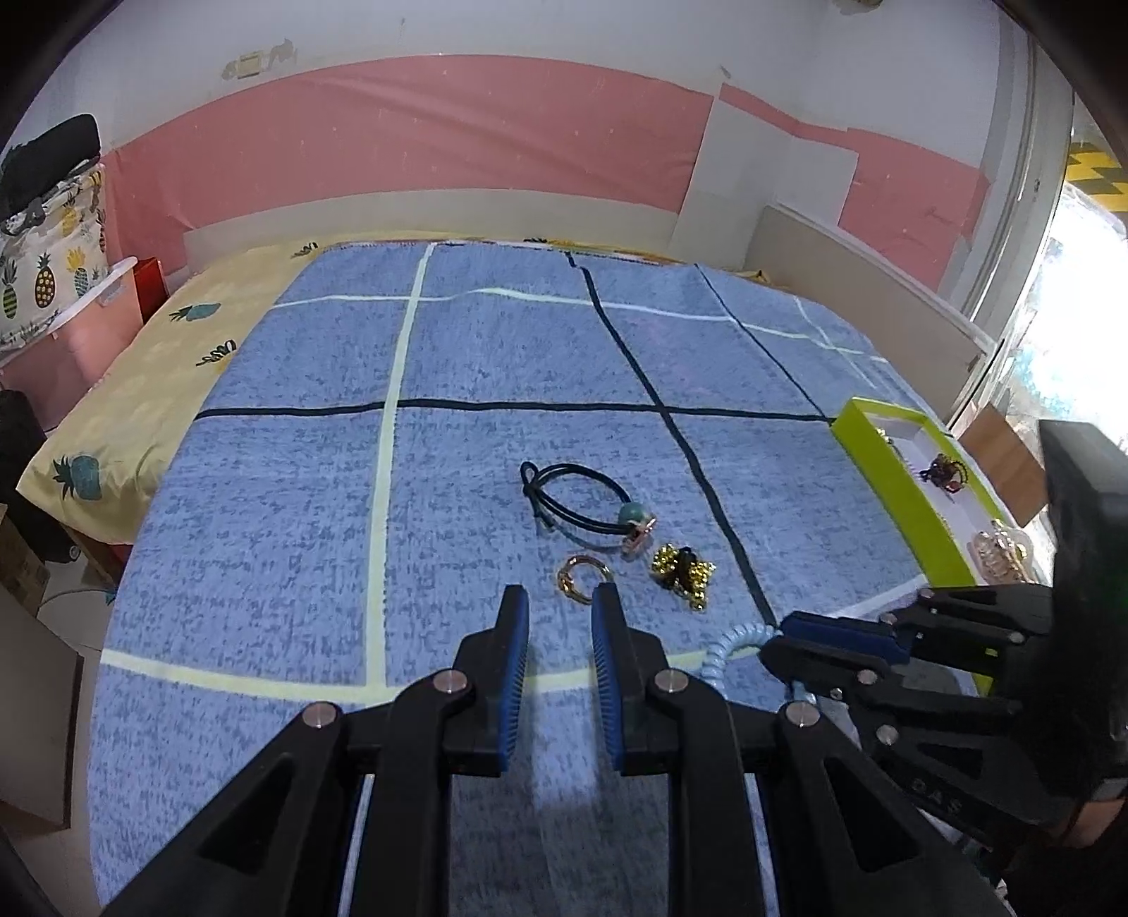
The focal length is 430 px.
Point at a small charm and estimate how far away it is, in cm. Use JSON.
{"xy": [679, 571], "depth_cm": 17.1}
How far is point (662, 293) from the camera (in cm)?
40.7
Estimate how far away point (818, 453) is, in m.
0.267
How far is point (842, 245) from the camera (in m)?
0.889
